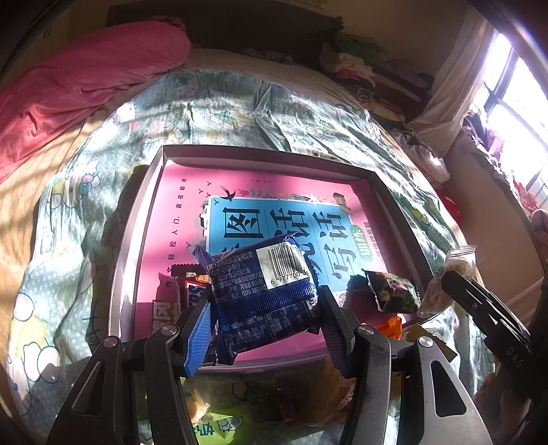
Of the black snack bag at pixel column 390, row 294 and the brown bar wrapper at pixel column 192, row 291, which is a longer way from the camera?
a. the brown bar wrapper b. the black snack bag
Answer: b
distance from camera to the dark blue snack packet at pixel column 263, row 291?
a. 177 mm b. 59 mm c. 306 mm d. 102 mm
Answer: d
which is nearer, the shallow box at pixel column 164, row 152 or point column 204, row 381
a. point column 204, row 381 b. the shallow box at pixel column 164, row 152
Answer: a
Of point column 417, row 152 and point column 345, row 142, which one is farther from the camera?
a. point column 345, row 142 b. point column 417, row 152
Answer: b
